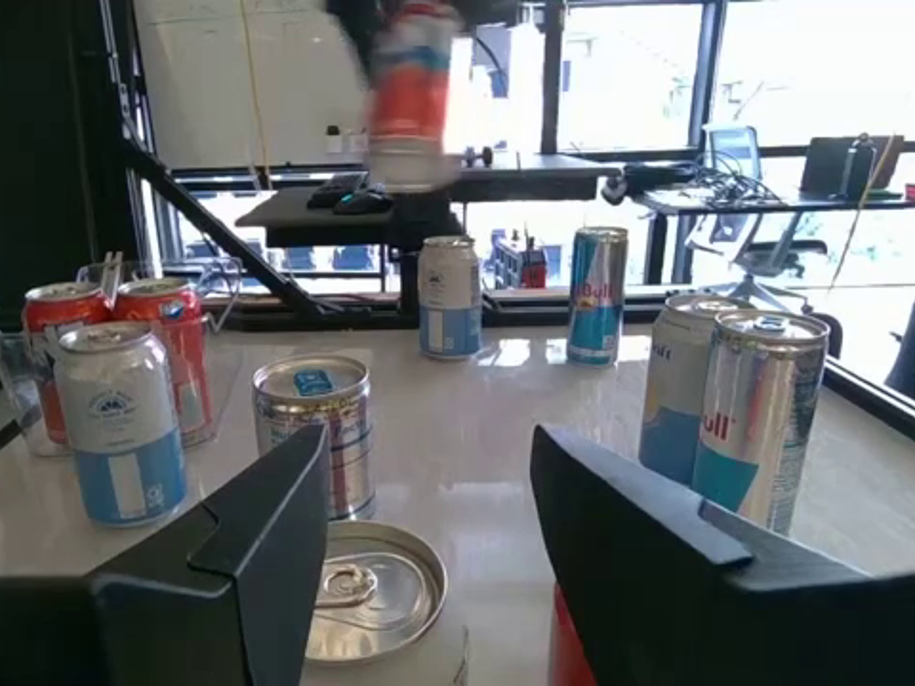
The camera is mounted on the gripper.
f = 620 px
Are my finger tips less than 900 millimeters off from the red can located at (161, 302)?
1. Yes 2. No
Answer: 1.
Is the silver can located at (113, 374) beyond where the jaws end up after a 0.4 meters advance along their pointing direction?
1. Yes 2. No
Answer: 2.
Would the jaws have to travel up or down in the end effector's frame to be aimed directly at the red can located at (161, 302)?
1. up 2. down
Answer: 2.
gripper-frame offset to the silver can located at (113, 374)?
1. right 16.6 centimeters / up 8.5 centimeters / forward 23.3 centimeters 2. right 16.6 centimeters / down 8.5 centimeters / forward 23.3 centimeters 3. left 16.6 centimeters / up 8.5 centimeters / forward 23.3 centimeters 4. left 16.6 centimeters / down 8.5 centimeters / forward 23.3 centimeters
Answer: 4.
